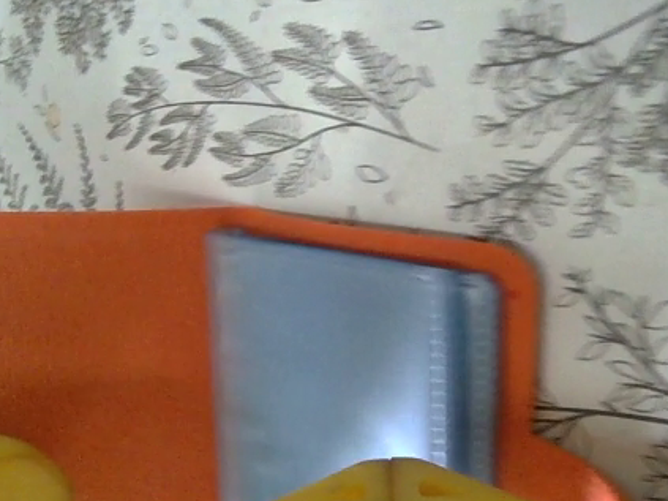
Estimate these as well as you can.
What's the depth of the point at <531, 79> in this frame? Roughly is fine.
9 centimeters
Is the camera closer to the point at <289, 345> than to the point at <105, 419>? (Y/N)
Y
Looking at this photo, what's the depth of the point at <558, 122>? Roughly is fine.
9 centimeters
i need the depth for the point at <588, 149>
Roughly is fine.
8 centimeters
Which lies at the greater depth: the point at <185, 215> or the point at <351, 441>?
The point at <185, 215>
